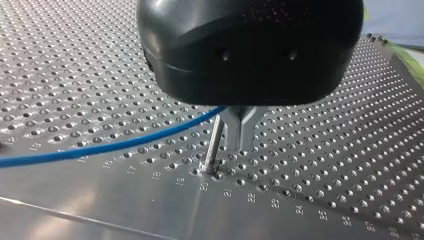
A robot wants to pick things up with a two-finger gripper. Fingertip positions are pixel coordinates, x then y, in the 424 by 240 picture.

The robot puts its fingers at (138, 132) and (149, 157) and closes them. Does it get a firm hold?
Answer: Yes

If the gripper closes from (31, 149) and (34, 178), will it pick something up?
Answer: No

